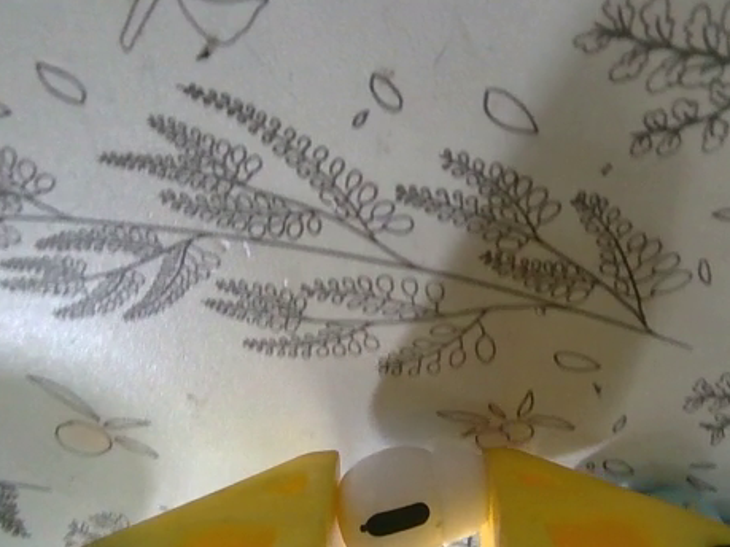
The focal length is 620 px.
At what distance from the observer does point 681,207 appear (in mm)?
69

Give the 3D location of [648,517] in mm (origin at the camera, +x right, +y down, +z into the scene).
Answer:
(32, 28, 69)

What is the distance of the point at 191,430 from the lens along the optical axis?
97 mm

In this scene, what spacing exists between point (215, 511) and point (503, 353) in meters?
0.041

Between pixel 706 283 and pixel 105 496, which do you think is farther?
pixel 105 496

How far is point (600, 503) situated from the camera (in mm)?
72

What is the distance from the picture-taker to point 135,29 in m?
0.063

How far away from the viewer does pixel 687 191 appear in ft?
0.221

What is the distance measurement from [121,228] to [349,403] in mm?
39

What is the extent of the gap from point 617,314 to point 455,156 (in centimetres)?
3.1

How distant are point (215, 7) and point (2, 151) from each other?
3.2cm

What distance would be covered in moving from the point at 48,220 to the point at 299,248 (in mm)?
31

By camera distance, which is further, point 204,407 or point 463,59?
point 204,407

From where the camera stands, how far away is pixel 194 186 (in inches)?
2.87

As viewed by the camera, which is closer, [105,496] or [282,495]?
[282,495]

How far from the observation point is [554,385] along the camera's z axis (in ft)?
0.282

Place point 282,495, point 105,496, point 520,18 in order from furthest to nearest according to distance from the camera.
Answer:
point 105,496, point 282,495, point 520,18

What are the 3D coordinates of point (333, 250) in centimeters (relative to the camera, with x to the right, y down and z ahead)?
(-0.4, -0.3, 7.6)

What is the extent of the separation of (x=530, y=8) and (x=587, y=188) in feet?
0.069

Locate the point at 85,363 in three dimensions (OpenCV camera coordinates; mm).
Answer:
(-40, 13, 91)

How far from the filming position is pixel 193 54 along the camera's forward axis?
0.210 feet

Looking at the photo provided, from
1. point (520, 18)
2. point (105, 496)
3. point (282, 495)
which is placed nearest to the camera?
point (520, 18)

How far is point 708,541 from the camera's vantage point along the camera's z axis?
0.063m
